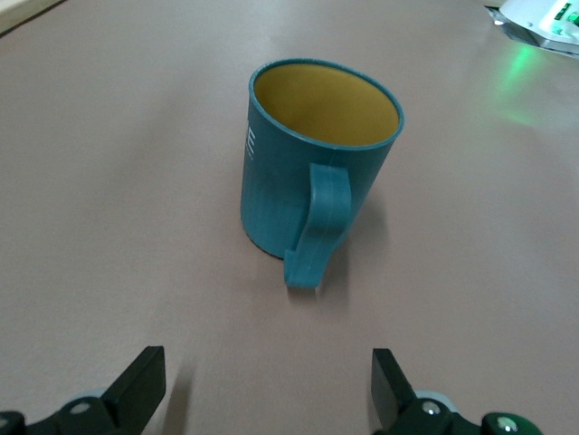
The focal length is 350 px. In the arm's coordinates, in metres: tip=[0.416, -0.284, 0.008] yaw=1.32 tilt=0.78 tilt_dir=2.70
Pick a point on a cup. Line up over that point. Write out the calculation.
Cup: pixel (312, 186)
Going straight down, the gripper lands at: (267, 362)
Offset right in the picture ≈ 0.010 m
Offset up in the picture ≈ 0.050 m
Picture right, in the arm's axes = (cos(yaw), sin(yaw)) = (cos(1.32), sin(1.32)) = (0.248, 0.969)
Picture up, in the arm's axes = (-sin(yaw), cos(yaw)) = (-0.969, 0.248)
Move = offset right × picture right + offset up × picture up = 0.010 × (0.248, 0.969) + 0.050 × (-0.969, 0.248) = (-0.046, 0.022) m
New position = tip + move = (0.416, -0.284) + (-0.046, 0.022) = (0.370, -0.262) m
Distance to move = √((-0.046)² + 0.022²) = 0.051 m
Lined up to begin with (within 0.02 m)? 0.051 ≥ 0.02, so no
